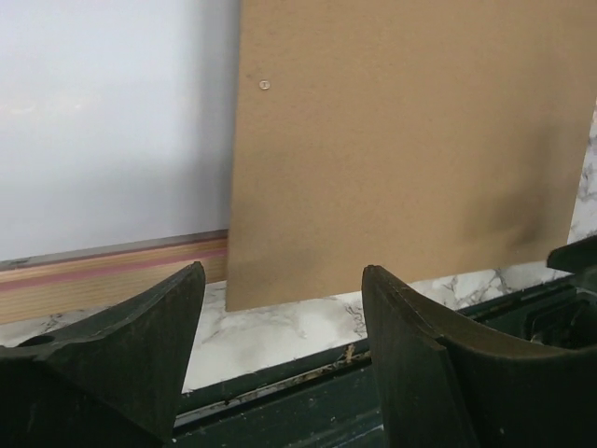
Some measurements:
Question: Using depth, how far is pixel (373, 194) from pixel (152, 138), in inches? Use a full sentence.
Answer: The direct distance between pixel (373, 194) and pixel (152, 138) works out to 5 inches.

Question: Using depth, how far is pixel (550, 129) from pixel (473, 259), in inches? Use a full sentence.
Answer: The direct distance between pixel (550, 129) and pixel (473, 259) works out to 6 inches.

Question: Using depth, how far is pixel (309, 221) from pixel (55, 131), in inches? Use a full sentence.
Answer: The direct distance between pixel (309, 221) and pixel (55, 131) works out to 5 inches.

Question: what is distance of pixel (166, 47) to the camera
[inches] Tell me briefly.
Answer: The camera depth at pixel (166, 47) is 7 inches.

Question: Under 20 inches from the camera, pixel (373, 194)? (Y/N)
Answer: Y

